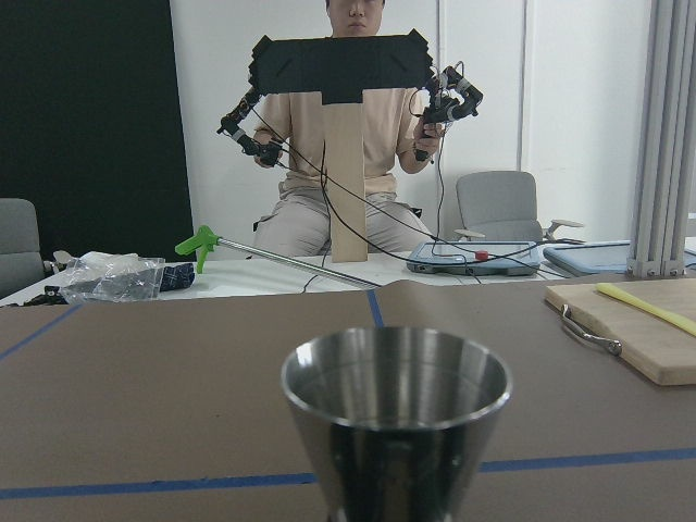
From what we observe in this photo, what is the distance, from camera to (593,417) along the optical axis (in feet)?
1.214

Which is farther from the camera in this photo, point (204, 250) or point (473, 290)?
point (204, 250)

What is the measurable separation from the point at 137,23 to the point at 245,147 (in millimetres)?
1257

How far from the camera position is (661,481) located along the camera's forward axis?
0.299m

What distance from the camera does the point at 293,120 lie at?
1720 millimetres

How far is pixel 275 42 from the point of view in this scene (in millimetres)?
1190

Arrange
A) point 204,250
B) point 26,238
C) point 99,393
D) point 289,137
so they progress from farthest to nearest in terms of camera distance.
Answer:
point 26,238
point 289,137
point 204,250
point 99,393

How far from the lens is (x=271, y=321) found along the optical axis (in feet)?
1.967

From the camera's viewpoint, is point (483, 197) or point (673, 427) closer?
point (673, 427)

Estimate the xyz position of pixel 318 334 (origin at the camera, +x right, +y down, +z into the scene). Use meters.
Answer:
(-0.033, 0.077, 0.554)

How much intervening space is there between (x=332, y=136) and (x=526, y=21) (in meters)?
1.754

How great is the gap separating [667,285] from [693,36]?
1.017ft

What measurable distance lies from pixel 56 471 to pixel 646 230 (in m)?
0.708

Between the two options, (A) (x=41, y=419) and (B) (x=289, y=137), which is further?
(B) (x=289, y=137)

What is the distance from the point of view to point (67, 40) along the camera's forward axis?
2.227m

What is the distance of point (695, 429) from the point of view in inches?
13.74

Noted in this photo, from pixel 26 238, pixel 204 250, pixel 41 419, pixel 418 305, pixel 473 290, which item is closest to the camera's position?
pixel 41 419

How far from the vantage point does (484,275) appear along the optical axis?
112.9 cm

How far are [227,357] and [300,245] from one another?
1.059 metres

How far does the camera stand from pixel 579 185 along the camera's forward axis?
2694mm

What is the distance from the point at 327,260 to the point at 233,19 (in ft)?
5.254

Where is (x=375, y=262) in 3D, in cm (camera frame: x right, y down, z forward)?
(6.9, -0.3, 129.6)

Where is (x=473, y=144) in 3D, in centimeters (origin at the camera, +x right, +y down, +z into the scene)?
(64.3, -61.7, 260.5)
